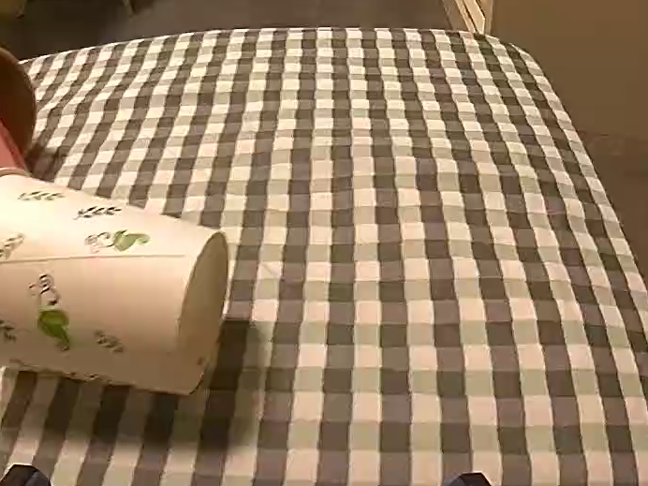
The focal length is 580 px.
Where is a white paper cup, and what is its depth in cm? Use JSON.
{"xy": [49, 276], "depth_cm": 15.7}
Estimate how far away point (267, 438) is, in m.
0.177
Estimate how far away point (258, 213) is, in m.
0.241
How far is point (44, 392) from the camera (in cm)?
19.9
